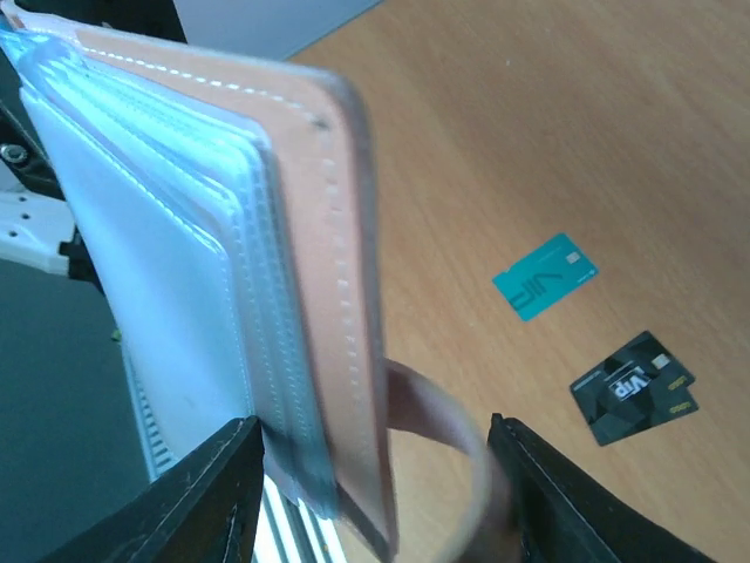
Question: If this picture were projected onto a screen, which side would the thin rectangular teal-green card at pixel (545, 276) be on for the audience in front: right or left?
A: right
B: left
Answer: A

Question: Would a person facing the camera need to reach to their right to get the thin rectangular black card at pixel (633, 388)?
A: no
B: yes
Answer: A

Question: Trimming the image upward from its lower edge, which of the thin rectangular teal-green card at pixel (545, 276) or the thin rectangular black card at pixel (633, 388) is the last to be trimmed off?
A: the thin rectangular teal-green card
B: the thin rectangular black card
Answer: A

